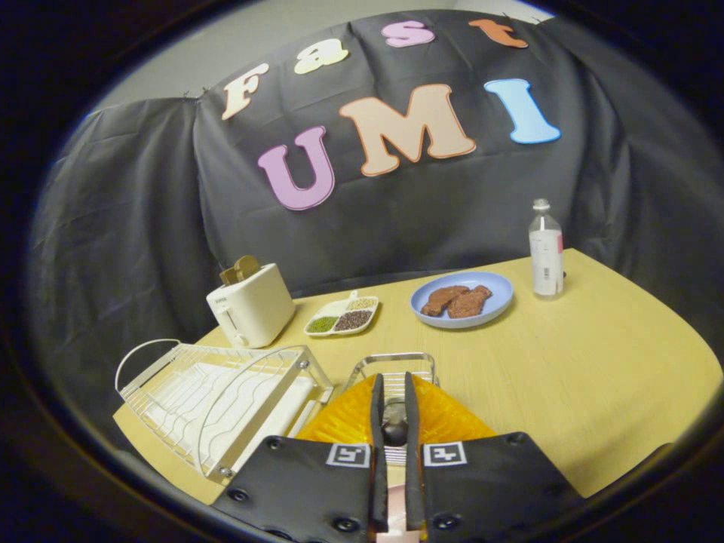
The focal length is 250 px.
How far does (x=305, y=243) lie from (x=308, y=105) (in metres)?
0.61

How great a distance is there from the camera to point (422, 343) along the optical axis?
15.19 inches

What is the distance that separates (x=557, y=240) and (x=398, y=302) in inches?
14.34

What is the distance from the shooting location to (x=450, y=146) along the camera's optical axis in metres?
0.61

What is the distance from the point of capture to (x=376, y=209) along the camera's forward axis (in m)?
0.76

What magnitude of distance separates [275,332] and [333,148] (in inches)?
26.06

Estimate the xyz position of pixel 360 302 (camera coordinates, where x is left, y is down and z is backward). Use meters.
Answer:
(0.005, 0.086, -0.588)

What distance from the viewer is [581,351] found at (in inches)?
8.60

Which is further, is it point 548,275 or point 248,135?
point 248,135

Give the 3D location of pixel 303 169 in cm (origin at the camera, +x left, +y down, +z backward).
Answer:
(21.5, -40.9, -78.5)

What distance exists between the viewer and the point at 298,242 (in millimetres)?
893

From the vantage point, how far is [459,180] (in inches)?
25.24

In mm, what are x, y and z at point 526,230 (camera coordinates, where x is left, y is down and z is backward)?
(-486, -149, -610)

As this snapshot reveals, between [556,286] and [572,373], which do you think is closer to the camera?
[572,373]

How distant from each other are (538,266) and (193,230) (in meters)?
1.30

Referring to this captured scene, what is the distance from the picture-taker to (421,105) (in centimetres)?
58.3

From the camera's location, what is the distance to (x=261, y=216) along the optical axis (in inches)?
35.60

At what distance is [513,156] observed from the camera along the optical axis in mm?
551

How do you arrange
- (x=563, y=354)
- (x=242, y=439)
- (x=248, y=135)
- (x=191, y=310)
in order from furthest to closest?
1. (x=191, y=310)
2. (x=248, y=135)
3. (x=563, y=354)
4. (x=242, y=439)

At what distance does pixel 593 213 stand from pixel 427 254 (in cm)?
59.2

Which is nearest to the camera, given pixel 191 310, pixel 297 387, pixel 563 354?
pixel 563 354

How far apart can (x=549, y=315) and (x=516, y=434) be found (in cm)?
36.5

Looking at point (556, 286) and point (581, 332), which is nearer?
point (581, 332)
